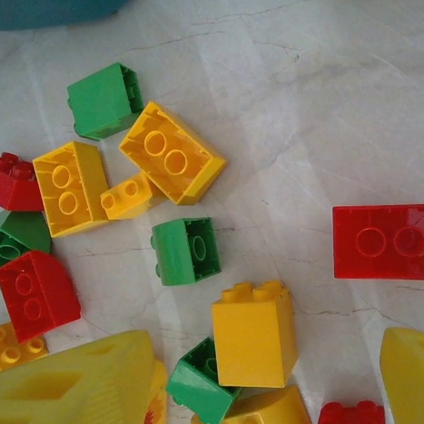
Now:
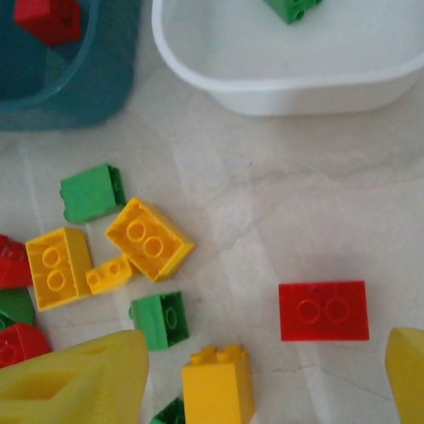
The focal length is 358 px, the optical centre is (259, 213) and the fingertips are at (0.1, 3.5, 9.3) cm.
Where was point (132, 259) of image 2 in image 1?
[151, 177]
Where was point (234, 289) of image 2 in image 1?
[275, 215]
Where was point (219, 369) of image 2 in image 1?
[256, 309]
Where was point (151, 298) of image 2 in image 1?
[175, 223]
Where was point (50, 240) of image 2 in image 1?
[59, 157]
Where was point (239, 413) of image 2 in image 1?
[280, 359]
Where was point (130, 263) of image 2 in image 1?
[149, 183]
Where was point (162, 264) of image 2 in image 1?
[186, 183]
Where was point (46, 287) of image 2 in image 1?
[58, 211]
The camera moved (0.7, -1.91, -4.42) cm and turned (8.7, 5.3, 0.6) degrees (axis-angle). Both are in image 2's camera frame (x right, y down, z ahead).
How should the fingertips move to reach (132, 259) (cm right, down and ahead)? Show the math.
In image 1: (151, 177)
Lens distortion: small
Without the rotation = (151, 177) rotated by (-8.7, -5.3, -0.6) degrees = (114, 233)
Shift in y = 233 − 259 = -26 px
Pixels from centre = 233 − 213 = 20 px
Depth = (focal length × move down − pixels from centre × move ahead) / shift = (358 × (-1.91) − 20 × (-4.42)) / (-26) = (-683.78 − (-88.4)) / (-26) = -595.38 / (-26) = 22.9 cm
Right of the camera = (x − centre x) × depth / focal length = (132 − 259) × 22.9 / 358 = -8.1 cm
Down from the camera = (y − centre y) × depth / focal length = (259 − 213) × 22.9 / 358 = 2.9 cm
From the fingertips = (right, down, depth) − fingertips = (-8.1, 2.9, 22.9) − (0.1, 3.5, 9.3) = (-8.2, -0.6, 13.6) cm
Is that point where the fingertips would close? no
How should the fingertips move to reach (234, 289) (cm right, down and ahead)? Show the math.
In image 1: (275, 215)
Lens distortion: small
Without the rotation = (275, 215) rotated by (-8.7, -5.3, -0.6) degrees = (242, 270)
Shift in y = 270 − 289 = -19 px
Pixels from centre = 270 − 213 = 57 px
Depth = (focal length × move down − pixels from centre × move ahead) / shift = (358 × (-1.91) − 57 × (-4.42)) / (-19) = (-683.78 − (-251.94)) / (-19) = -431.84 / (-19) = 22.7 cm
Right of the camera = (x − centre x) × depth / focal length = (234 − 259) × 22.7 / 358 = -1.6 cm
Down from the camera = (y − centre y) × depth / focal length = (289 − 213) × 22.7 / 358 = 4.8 cm
From the fingertips = (right, down, depth) − fingertips = (-1.6, 4.8, 22.7) − (0.1, 3.5, 9.3) = (-1.7, 1.3, 13.4) cm
Is that point where the fingertips would close? no
